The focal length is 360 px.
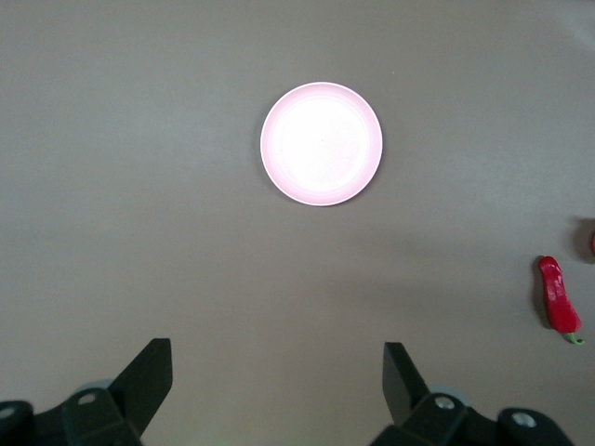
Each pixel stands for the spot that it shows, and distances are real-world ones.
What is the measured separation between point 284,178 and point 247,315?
256 millimetres

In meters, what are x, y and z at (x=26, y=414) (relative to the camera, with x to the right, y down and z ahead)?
(-0.080, 0.055, 0.104)

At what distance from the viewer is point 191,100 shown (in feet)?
1.996

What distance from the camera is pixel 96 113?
0.616m

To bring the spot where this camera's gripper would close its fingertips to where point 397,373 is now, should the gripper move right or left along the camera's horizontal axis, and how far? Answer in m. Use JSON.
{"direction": "right", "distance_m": 0.044}

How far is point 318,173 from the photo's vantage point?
0.608 metres

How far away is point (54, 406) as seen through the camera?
69.0cm

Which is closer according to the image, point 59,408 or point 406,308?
point 59,408

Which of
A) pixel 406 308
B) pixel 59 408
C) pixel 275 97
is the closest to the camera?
pixel 59 408

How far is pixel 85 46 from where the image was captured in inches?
23.71

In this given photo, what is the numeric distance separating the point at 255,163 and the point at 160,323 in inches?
13.50

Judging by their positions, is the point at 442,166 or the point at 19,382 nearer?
the point at 442,166

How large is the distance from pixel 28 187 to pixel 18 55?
0.729 ft

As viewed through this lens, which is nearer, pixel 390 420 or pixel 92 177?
pixel 92 177

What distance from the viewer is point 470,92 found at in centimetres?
59.4

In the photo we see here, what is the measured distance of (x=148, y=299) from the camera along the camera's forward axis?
65.6 centimetres

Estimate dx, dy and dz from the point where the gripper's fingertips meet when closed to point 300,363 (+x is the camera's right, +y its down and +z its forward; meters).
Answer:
(0.011, 0.190, 0.498)

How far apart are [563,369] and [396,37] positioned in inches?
25.93

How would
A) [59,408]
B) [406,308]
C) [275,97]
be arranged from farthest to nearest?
1. [406,308]
2. [275,97]
3. [59,408]

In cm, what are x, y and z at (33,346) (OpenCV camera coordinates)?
(-50.4, 22.5, 67.5)

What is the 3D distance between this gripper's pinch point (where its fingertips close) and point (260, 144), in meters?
0.471

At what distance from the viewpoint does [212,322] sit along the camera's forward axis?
2.159 ft

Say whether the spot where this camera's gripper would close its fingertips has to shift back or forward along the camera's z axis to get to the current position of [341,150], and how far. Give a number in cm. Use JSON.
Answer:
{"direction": "forward", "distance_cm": 43.8}

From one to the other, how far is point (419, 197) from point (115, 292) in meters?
0.571

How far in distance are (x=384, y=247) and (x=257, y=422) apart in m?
0.409

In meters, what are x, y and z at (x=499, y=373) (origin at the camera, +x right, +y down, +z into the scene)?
(0.365, 0.268, 0.655)

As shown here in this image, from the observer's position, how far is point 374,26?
585 millimetres
